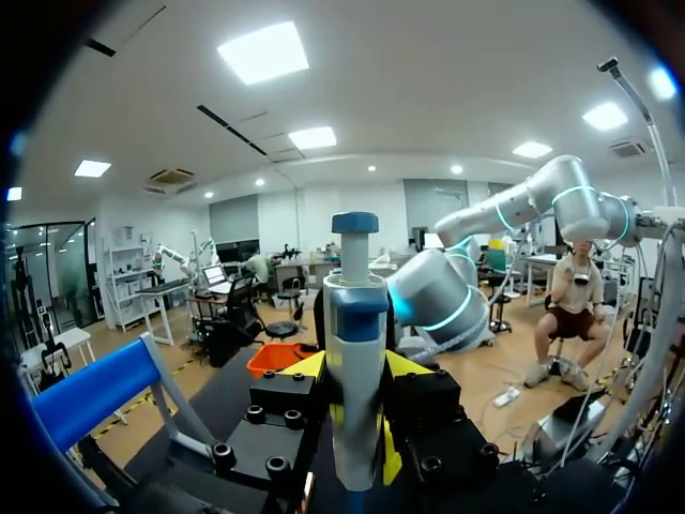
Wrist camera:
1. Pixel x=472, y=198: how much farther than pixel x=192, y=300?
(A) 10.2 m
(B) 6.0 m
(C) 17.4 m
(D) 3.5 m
D
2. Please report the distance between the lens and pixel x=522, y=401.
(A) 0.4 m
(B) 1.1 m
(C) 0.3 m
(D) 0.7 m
B
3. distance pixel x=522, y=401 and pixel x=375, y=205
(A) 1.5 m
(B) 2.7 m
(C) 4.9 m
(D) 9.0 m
C
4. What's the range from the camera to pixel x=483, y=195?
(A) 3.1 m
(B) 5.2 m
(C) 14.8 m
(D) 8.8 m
B
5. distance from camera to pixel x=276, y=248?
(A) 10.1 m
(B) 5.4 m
B
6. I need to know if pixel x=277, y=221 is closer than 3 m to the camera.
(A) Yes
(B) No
B
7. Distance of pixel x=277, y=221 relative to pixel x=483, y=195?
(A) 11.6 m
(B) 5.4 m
B
